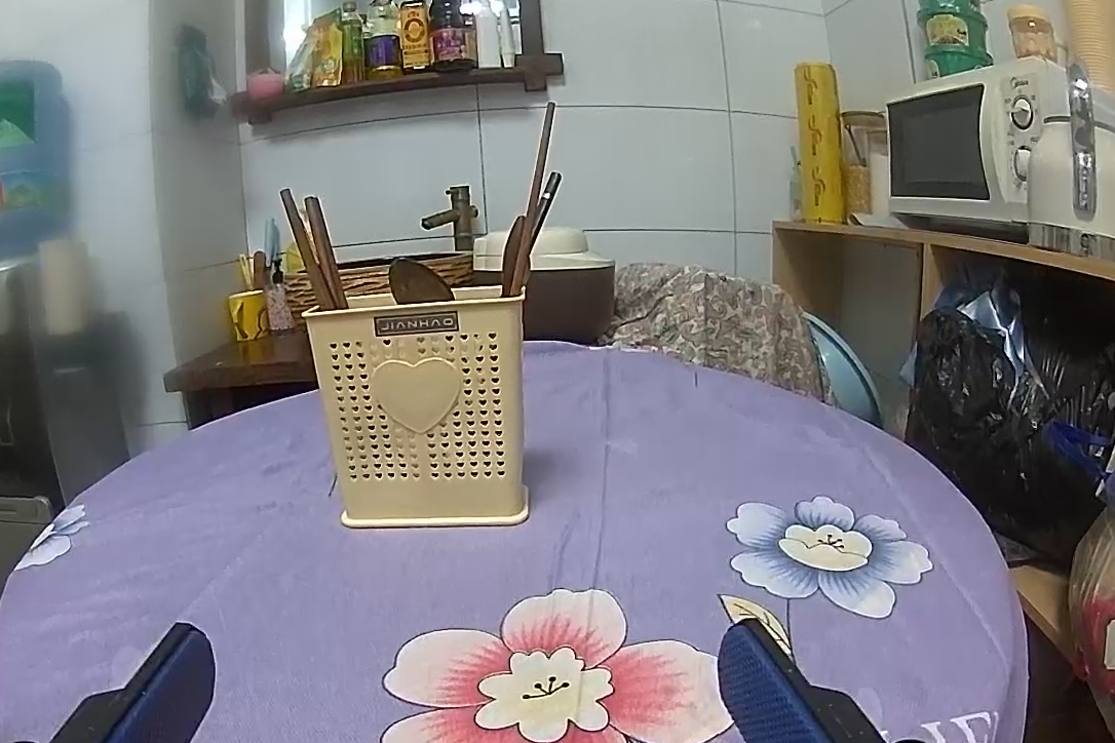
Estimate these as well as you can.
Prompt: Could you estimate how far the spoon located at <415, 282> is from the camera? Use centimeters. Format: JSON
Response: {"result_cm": 40.9}

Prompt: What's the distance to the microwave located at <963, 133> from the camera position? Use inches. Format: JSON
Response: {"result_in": 25.8}

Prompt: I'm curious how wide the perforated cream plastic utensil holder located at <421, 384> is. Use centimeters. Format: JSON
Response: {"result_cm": 13.0}

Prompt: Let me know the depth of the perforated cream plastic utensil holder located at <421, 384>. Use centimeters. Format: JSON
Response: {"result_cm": 40.0}

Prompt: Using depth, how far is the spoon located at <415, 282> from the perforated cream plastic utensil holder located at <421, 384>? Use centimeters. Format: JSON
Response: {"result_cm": 7.0}

